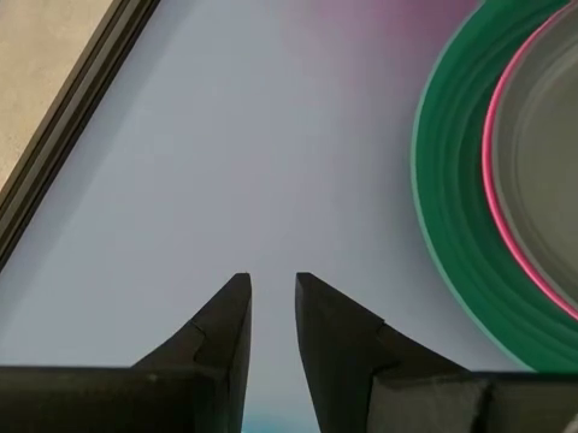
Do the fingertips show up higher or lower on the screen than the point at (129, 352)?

higher

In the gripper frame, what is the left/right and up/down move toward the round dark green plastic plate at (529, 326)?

133 mm to the right; 58 mm down

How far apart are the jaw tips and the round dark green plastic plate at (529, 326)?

about 158 mm

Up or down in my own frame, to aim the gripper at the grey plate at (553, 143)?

up

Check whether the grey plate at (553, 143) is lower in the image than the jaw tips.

no

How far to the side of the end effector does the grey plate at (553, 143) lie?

149 mm to the right

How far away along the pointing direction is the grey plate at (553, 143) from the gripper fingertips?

about 98 mm

